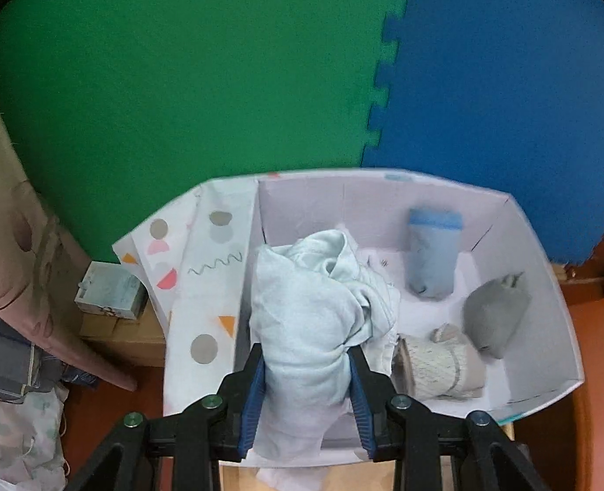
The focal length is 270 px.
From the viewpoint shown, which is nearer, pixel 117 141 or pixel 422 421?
pixel 422 421

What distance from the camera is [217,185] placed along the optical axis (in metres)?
0.408

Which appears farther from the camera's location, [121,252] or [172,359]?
[121,252]

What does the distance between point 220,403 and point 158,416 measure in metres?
0.732

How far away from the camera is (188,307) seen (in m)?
0.277

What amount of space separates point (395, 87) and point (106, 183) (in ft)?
1.684

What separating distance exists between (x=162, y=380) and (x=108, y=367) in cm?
19.2

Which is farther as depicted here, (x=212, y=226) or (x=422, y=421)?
(x=212, y=226)

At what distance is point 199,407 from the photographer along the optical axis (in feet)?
0.218

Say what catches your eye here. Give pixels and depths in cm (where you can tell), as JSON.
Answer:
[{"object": "bunched pale mint cotton garment", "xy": [310, 309], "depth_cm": 10.1}, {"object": "white cardboard box", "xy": [542, 274]}, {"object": "cream patterned roll", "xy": [437, 368], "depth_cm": 19.0}]

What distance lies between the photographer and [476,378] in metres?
0.190

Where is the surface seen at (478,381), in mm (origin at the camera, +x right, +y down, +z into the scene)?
(167, 122, 189)

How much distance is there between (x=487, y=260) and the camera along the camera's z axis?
0.292 metres

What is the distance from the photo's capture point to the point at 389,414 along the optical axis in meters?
0.067

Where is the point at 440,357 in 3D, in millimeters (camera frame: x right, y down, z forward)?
(120, 94, 195)

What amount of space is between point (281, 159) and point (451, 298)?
0.325m

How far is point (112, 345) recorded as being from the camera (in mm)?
484

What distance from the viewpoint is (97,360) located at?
16.70 inches
